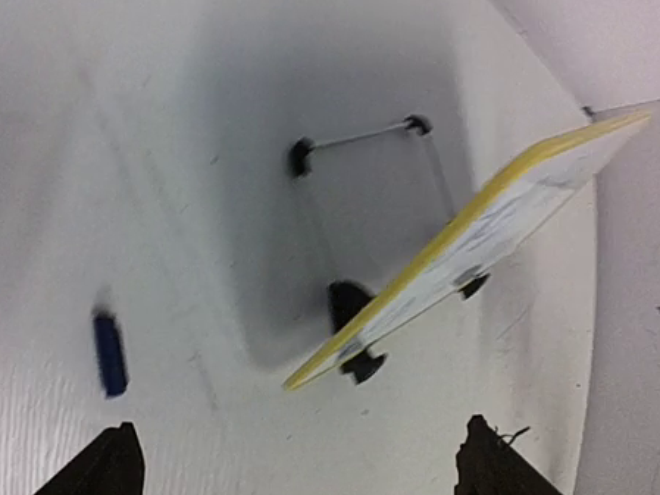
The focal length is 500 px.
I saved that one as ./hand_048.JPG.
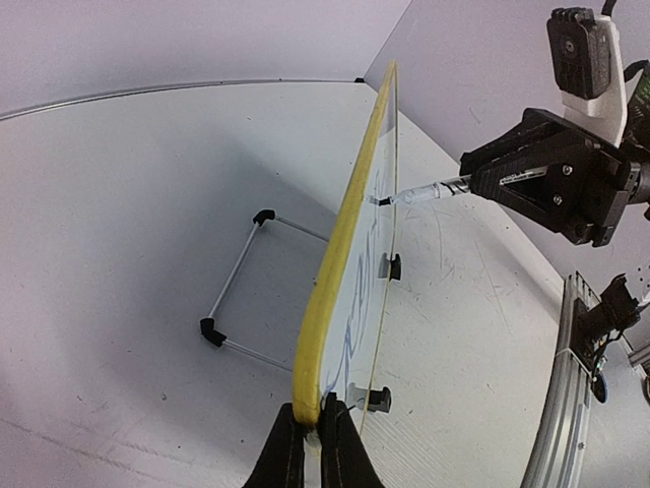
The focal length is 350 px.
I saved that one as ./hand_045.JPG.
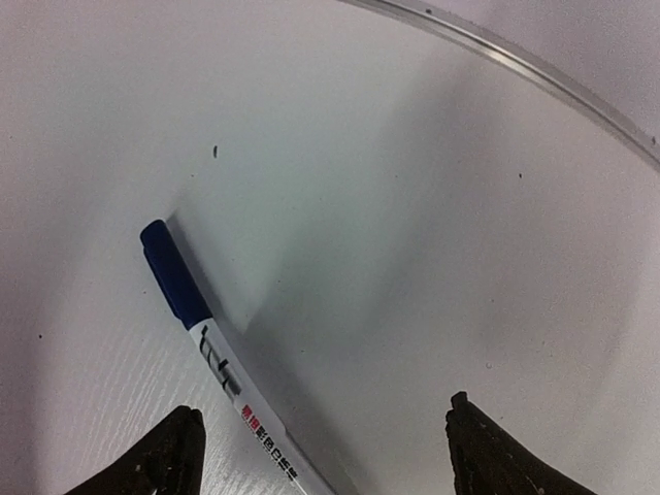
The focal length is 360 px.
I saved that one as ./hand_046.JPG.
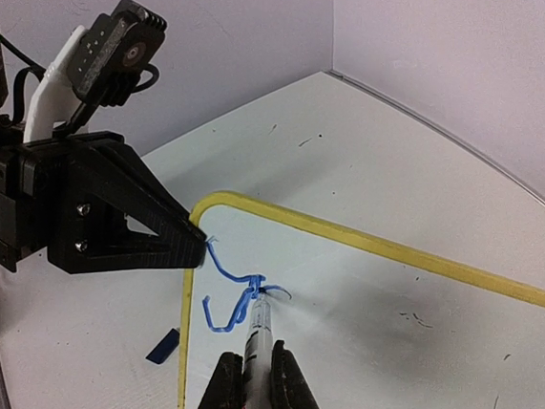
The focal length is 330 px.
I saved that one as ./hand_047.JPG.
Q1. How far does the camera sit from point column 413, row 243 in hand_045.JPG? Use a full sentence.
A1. The distance from the camera to point column 413, row 243 in hand_045.JPG comes out to 479mm.

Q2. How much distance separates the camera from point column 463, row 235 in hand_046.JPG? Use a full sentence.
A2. Point column 463, row 235 in hand_046.JPG appears at a camera distance of 122mm.

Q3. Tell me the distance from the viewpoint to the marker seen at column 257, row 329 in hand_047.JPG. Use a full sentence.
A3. The depth of the marker seen at column 257, row 329 in hand_047.JPG is 117mm.

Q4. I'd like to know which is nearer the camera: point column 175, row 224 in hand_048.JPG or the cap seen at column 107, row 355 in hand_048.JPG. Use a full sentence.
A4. Looking at point column 175, row 224 in hand_048.JPG and the cap seen at column 107, row 355 in hand_048.JPG, what sits nearer the lens is the cap seen at column 107, row 355 in hand_048.JPG.

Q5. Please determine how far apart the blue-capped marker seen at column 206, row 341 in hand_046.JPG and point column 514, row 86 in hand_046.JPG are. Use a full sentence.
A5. Point column 514, row 86 in hand_046.JPG lies at a distance from the blue-capped marker seen at column 206, row 341 in hand_046.JPG of about 164mm.

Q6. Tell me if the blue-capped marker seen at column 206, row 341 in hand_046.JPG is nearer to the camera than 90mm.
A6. no

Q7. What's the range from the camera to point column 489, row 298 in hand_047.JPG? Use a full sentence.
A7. Point column 489, row 298 in hand_047.JPG sits 112mm from the camera.

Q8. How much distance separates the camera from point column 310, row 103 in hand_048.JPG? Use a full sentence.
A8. By my estimate, point column 310, row 103 in hand_048.JPG is 419mm from the camera.

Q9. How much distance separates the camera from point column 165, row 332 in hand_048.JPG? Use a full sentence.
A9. Point column 165, row 332 in hand_048.JPG is at a depth of 294mm.

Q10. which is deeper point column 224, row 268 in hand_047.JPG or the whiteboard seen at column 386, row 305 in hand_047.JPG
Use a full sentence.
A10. Depth comparison of point column 224, row 268 in hand_047.JPG and the whiteboard seen at column 386, row 305 in hand_047.JPG: the farther is point column 224, row 268 in hand_047.JPG.

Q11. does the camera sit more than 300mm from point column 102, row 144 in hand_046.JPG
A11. no

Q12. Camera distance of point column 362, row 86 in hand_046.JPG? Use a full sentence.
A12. Measured from the camera, point column 362, row 86 in hand_046.JPG is 137mm away.

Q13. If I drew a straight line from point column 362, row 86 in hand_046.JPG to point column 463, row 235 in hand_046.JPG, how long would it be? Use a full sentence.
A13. The real-world distance between point column 362, row 86 in hand_046.JPG and point column 463, row 235 in hand_046.JPG is approximately 73mm.

